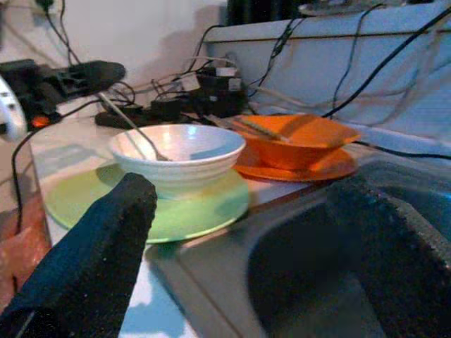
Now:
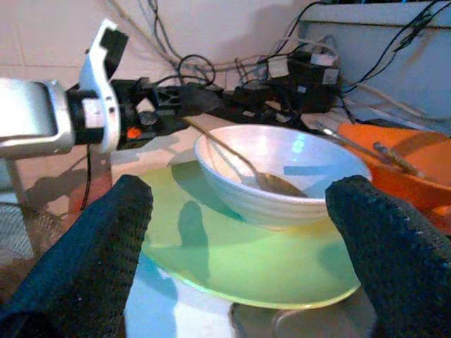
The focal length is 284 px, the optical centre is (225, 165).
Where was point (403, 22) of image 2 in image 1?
[278, 35]
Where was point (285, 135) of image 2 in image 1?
[184, 128]
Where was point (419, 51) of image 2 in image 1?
[292, 56]
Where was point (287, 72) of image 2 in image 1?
[198, 86]
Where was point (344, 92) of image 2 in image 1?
[248, 96]
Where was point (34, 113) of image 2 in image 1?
out of view
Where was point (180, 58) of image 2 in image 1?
hidden
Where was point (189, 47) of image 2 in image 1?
hidden
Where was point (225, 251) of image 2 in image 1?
hidden
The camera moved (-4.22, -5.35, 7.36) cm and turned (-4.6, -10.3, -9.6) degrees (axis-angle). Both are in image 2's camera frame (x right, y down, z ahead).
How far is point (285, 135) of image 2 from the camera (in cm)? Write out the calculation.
Match in image 1: (184, 128)
Lens distortion: small
Corrected for the turn = (184, 128) rotated by (4.6, 10.3, 9.6) degrees = (244, 103)
Parallax in x = 244 - 285 = -41 px
Pixels from centre = 244 - 225 = 19 px
Depth = (focal length * move right - pixels from centre * move ahead) / parallax = (284 * (-4.22) - 19 * 7.36) / (-41) = (-1198.48 - 139.84) / (-41) = -1338.32 / (-41) = 32.6 cm
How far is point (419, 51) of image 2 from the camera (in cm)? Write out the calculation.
Match in image 1: (292, 56)
Lens distortion: small
Corrected for the turn = (292, 56) rotated by (4.6, 10.3, 9.6) degrees = (374, 39)
Parallax in x = 374 - 419 = -45 px
Pixels from centre = 374 - 225 = 149 px
Depth = (focal length * move right - pixels from centre * move ahead) / parallax = (284 * (-4.22) - 149 * 7.36) / (-45) = (-1198.48 - 1096.64) / (-45) = -2295.12 / (-45) = 51.0 cm
